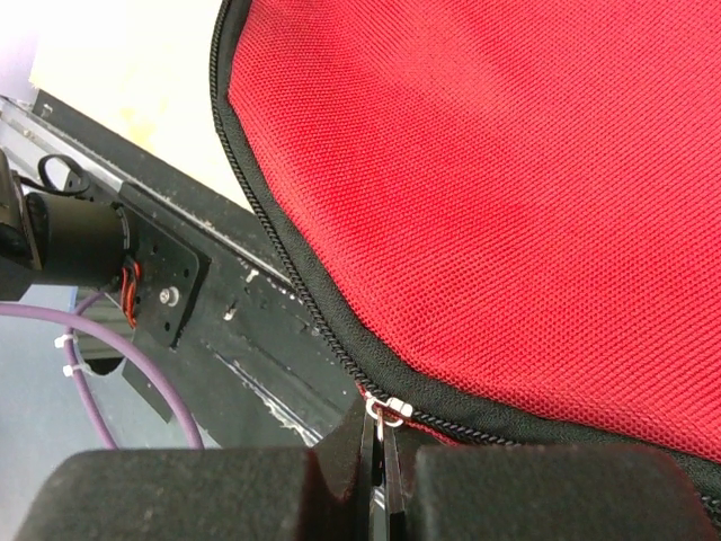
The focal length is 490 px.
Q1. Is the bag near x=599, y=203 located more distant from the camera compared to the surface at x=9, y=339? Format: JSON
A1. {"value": false}

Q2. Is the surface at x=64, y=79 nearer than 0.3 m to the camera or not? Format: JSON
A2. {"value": false}

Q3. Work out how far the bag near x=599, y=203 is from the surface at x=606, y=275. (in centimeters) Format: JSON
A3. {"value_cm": 2.0}

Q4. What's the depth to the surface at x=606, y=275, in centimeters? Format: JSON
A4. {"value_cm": 11.5}

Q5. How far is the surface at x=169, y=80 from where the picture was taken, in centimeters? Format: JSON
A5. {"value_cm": 38.2}

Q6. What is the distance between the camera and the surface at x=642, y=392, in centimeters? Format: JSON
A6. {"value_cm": 10.2}

